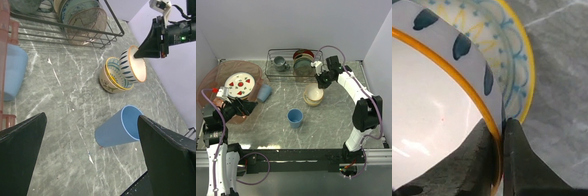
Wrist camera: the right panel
- Is the point at (482,148) nearer to the point the photo was taken from than the point at (430,116)?
- yes
- Given 0.2 m, is the point at (468,164) nearer the camera than that?
- yes
- What's the length of the vector from the point at (572,53) to the point at (538,94)? Tell me briefly.
- My estimate is 0.042 m.
- What is the depth value of the point at (539,42)? Tell me briefly.
- Estimated at 0.265 m.
- I want to know how far the point at (538,94) is from the camera. Tell me briefly.
- It's 0.278 m away.
